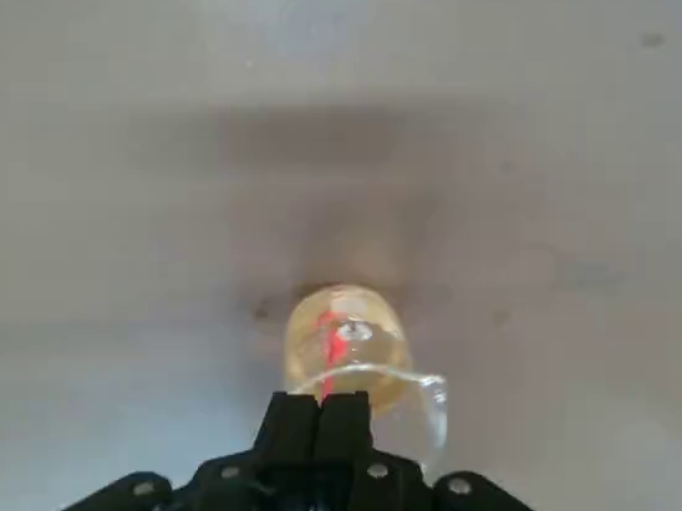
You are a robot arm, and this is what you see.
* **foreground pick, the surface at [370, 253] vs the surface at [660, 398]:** surface at [370, 253]
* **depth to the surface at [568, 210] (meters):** 0.279
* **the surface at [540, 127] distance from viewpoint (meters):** 0.259
